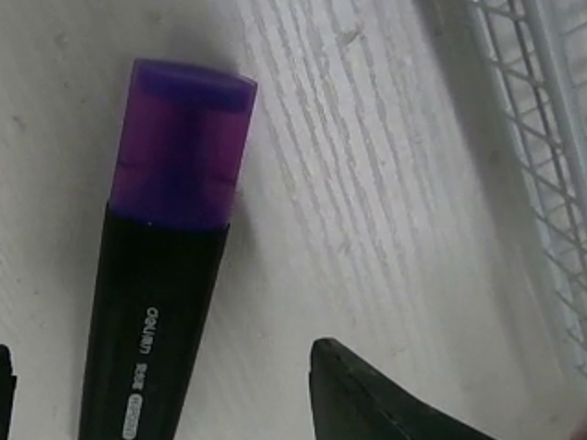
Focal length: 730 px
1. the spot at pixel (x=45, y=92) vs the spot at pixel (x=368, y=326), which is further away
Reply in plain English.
That's the spot at pixel (x=368, y=326).
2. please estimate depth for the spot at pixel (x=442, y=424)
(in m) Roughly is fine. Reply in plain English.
0.10 m from the camera.
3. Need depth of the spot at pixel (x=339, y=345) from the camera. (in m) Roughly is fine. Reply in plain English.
Somewhere near 0.14 m.
